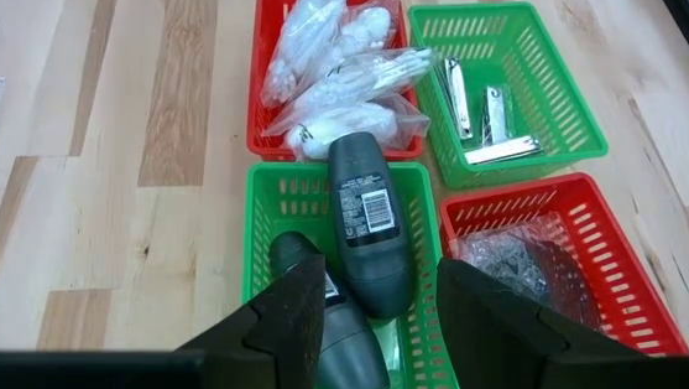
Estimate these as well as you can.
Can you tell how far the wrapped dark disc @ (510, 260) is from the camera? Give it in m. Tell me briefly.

About 0.246 m from the camera.

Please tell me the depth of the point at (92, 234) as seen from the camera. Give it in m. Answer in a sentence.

It's about 0.271 m away.

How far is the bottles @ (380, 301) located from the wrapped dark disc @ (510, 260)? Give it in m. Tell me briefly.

Approximately 0.085 m.

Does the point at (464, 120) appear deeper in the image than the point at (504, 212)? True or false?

true

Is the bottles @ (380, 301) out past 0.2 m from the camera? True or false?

true

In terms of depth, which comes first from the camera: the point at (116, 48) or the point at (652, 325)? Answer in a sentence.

The point at (652, 325) is nearer the lens.

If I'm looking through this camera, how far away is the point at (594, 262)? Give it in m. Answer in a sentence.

That's 0.270 m.

